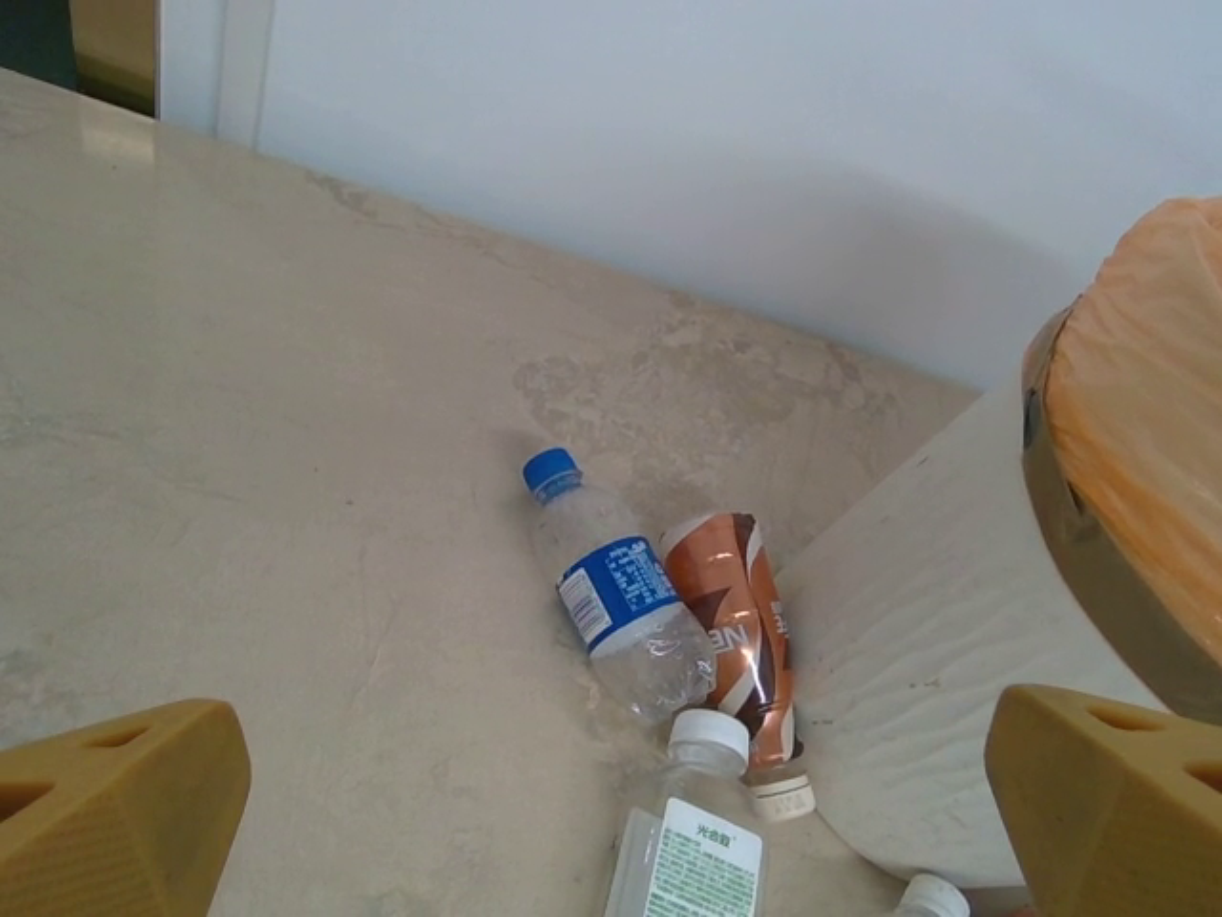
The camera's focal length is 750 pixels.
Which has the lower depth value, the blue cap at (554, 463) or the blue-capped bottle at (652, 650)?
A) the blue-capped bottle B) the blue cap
A) the blue-capped bottle

